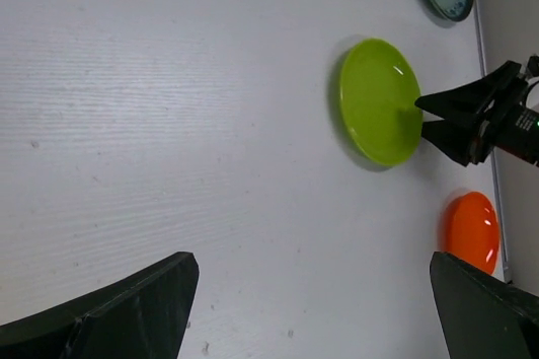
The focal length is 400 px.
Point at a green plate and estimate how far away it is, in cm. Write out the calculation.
Location: (380, 100)
Edges: (372, 39), (387, 167)
Size in pixels = sqrt((387 - 372)^2 + (167 - 39)^2) = 129 px
Actual size: about 15.2 cm
Distance from the camera = focal length * actual size / size in pixels = 400 * 15.2 / 129 = 47.1 cm
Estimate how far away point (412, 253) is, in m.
0.533
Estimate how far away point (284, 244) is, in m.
0.394
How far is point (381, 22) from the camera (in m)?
0.501
